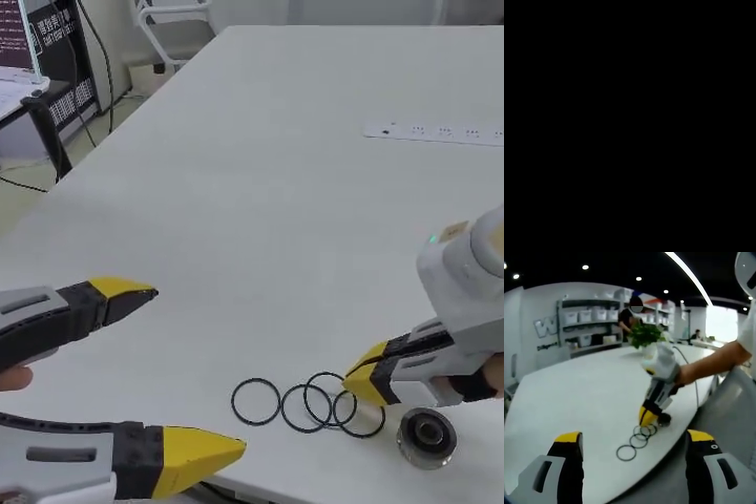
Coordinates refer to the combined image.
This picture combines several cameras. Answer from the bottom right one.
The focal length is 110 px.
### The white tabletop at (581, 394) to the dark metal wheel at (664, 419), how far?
~34.6 cm

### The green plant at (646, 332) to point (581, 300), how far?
~188.3 cm

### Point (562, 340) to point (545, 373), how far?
~148.0 cm

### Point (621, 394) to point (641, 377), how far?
~18.3 cm

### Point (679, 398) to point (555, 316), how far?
~281.5 cm

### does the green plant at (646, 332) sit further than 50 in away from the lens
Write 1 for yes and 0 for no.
0

